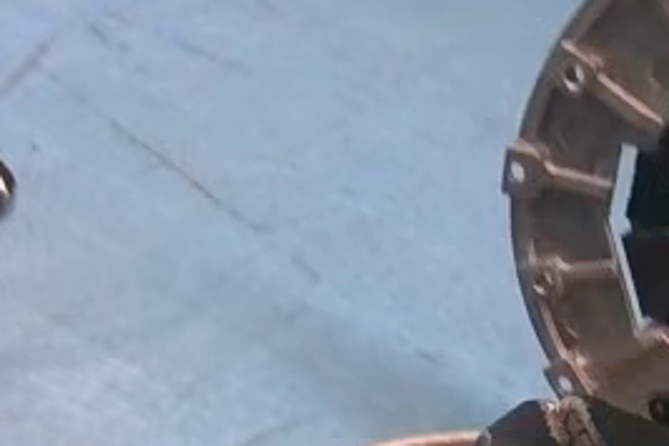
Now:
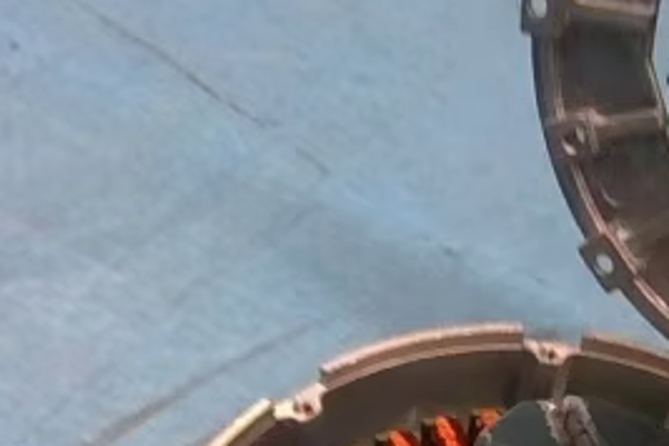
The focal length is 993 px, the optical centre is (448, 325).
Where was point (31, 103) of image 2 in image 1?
[50, 203]
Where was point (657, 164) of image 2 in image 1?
[611, 305]
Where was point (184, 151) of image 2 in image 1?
[189, 253]
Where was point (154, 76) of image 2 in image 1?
[162, 181]
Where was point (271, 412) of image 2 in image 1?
out of view
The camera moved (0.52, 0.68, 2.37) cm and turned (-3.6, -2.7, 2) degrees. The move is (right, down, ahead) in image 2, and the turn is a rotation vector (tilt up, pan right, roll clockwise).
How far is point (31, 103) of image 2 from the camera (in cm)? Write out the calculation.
In image 1: (50, 203)
Lens distortion: small
Without the rotation = (50, 203) rotated by (3.6, 2.7, -2) degrees = (95, 155)
Shift in x = 95 − 31 = 64 px
Pixels from centre = 95 − 448 = -353 px
Depth = (focal length × move right − pixels from centre × move ahead) / shift = (993 × 0.52 − (-353) × 2.37) / 64 = (516.36 − (-836.61)) / 64 = 1352.97 / 64 = 21.1 cm
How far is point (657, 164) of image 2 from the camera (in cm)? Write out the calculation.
In image 1: (611, 305)
Lens distortion: small
Without the rotation = (611, 305) rotated by (3.6, 2.7, -2) degrees = (658, 235)
Shift in y = 235 − 164 = 71 px
Pixels from centre = 235 − 325 = -90 px
Depth = (focal length × move down − pixels from centre × move ahead) / shift = (993 × 0.68 − (-90) × 2.37) / 71 = (675.24 − (-213.3)) / 71 = 888.54 / 71 = 12.5 cm
